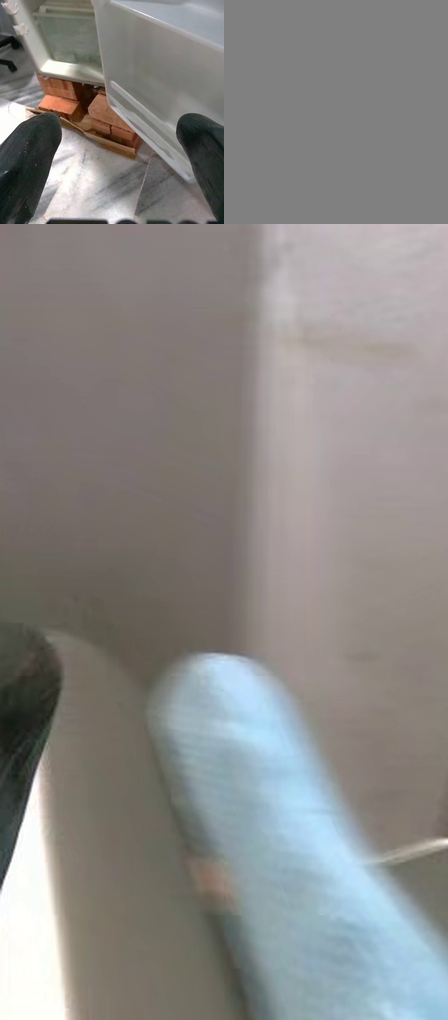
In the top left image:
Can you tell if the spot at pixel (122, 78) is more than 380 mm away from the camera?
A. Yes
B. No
A.
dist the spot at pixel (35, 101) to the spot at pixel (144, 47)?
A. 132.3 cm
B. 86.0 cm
B.
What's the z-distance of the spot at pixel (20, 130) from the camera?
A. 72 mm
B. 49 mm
A.
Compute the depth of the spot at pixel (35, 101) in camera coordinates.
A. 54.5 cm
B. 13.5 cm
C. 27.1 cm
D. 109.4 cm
D.
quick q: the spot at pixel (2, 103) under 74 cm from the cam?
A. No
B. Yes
A.
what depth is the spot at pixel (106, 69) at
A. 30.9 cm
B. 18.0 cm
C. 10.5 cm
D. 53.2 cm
D.
